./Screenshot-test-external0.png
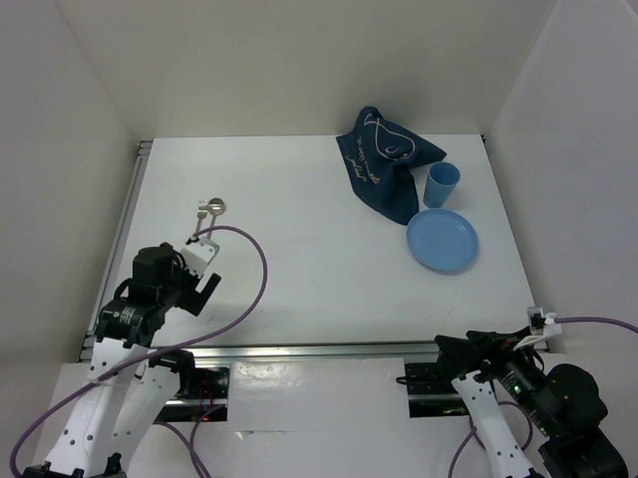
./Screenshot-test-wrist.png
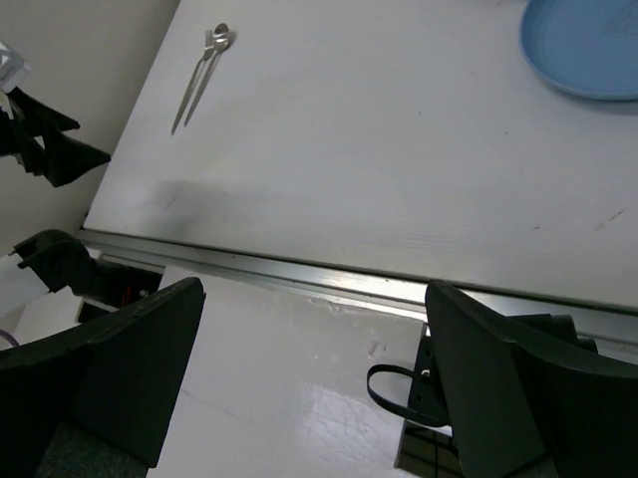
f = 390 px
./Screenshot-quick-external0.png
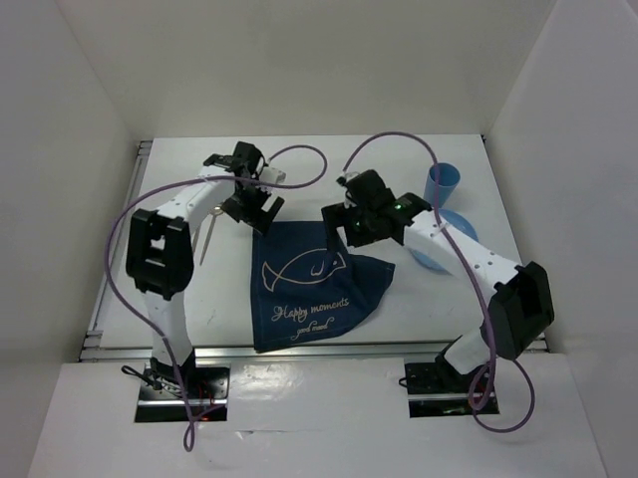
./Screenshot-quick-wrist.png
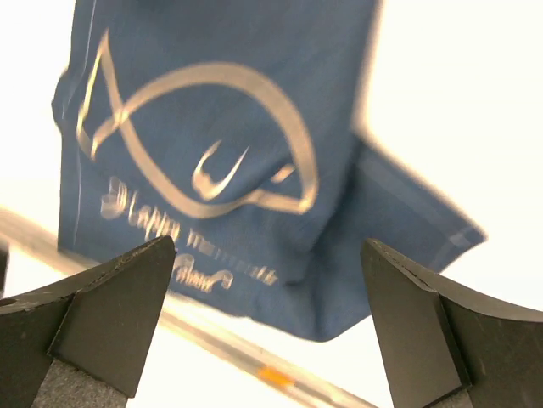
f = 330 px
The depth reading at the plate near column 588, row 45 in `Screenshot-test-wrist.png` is 38.5 cm.
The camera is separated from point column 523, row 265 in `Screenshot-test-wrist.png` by 35.1 cm.
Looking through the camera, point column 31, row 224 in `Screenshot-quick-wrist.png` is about 36.5 cm away.
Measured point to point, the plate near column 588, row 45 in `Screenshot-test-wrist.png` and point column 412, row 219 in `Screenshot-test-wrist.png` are 24.4 cm apart.
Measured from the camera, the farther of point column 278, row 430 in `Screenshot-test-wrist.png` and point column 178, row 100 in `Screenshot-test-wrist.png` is point column 178, row 100 in `Screenshot-test-wrist.png`.
